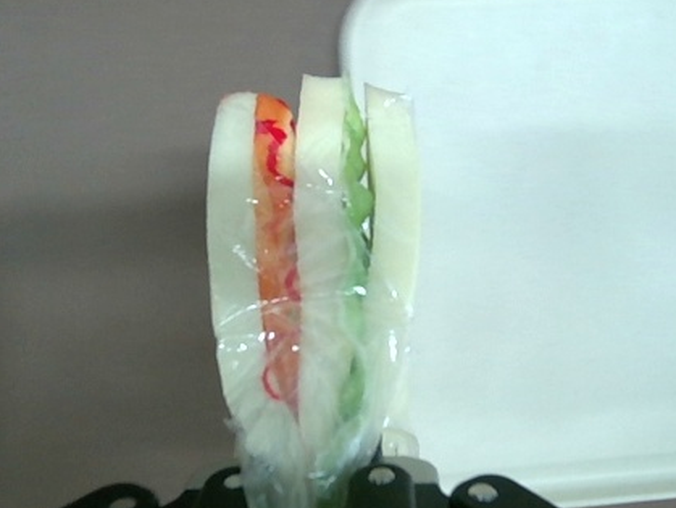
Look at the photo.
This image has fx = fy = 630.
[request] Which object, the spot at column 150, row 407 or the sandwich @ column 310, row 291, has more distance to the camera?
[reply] spot at column 150, row 407
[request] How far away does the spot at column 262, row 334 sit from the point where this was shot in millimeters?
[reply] 125
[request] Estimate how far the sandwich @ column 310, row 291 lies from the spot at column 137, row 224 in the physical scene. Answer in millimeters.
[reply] 203
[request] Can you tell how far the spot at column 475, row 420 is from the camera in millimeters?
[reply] 319
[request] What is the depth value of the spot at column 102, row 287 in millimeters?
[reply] 315
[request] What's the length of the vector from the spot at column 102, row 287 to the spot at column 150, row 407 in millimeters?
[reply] 63
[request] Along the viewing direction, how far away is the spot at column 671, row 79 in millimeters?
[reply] 285
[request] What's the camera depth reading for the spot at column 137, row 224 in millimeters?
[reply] 309
